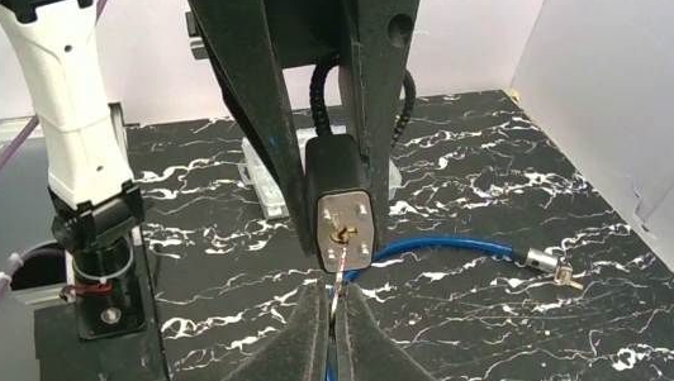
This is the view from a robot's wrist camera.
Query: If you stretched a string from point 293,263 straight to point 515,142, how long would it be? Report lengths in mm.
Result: 484 mm
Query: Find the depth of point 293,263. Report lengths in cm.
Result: 69.6 cm
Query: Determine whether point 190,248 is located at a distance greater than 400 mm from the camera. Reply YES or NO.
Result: YES
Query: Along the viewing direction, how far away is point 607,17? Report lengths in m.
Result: 0.872 m
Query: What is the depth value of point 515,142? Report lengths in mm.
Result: 959 mm
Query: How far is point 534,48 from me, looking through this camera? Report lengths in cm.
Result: 103.4 cm
